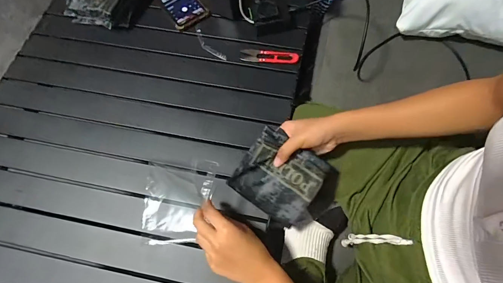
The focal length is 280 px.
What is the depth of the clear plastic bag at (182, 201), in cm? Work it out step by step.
Endpoints: (194, 161), (194, 242)
Real span ≈ 13.5 cm
Span in the image = 242 - 161 = 81 px
Depth = focal length * real span / span in the image = 280 * 13.5 / 81 = 46.7 cm
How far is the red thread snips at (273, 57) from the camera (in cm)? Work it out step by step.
Endpoints: (240, 54), (299, 59)
Real span ≈ 12.1 cm
Span in the image = sqrt((299 - 240)^2 + (59 - 54)^2) = 59 px
Depth = focal length * real span / span in the image = 280 * 12.1 / 59 = 57.4 cm
